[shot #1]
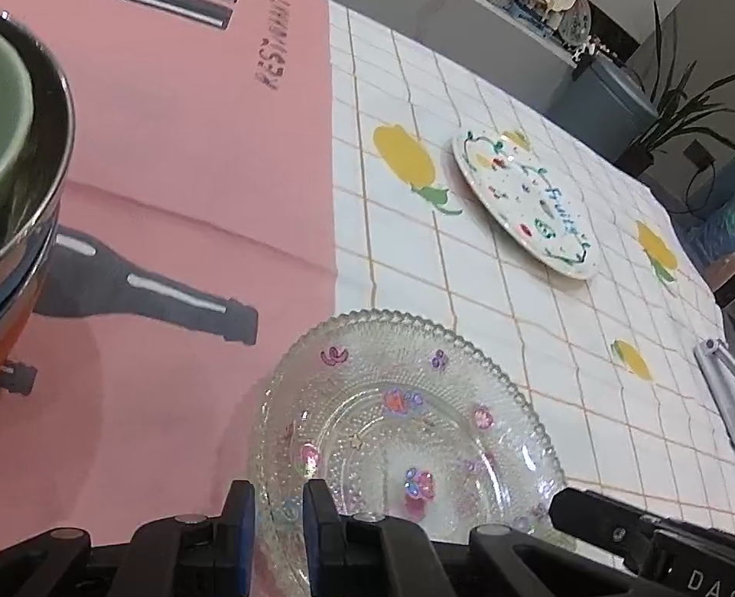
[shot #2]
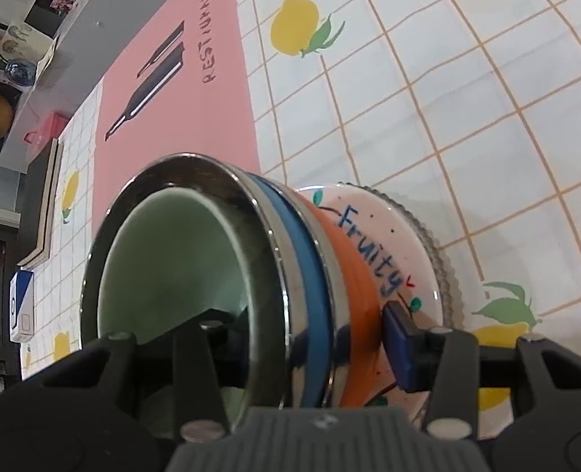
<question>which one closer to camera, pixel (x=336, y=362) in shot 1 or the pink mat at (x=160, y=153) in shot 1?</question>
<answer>pixel (x=336, y=362) in shot 1</answer>
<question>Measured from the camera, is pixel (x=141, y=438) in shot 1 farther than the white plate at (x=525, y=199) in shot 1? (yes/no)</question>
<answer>no</answer>
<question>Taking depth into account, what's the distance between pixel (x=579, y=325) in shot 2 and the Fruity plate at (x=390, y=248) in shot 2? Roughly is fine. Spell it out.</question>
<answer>four inches</answer>
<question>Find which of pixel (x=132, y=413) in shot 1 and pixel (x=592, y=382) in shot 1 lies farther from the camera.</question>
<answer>pixel (x=592, y=382) in shot 1</answer>
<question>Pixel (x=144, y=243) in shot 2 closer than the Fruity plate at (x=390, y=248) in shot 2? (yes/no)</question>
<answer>yes</answer>
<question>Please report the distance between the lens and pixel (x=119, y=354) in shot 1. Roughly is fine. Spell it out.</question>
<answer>seven inches</answer>
